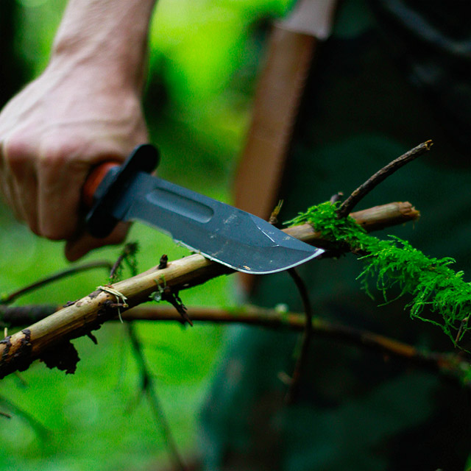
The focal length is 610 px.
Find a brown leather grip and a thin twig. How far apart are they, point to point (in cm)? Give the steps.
Brown leather grip: at (95, 181), depth: about 46.2 cm
Thin twig: at (143, 363), depth: about 45.5 cm
Difference in the image plane: about 14.1 cm
Depth difference = 46.2 - 45.5 = 0.7 cm
Total distance = sqrt(difference in the image plane^2 + depth difference^2) = sqrt(14.1^2 + 0.7^2) = 14.1 cm
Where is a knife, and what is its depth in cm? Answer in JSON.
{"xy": [186, 217], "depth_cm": 37.3}
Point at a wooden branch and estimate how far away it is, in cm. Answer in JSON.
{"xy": [297, 323], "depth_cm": 46.2}
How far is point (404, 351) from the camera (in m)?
0.45
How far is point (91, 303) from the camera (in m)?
0.31
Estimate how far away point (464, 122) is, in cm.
47.9
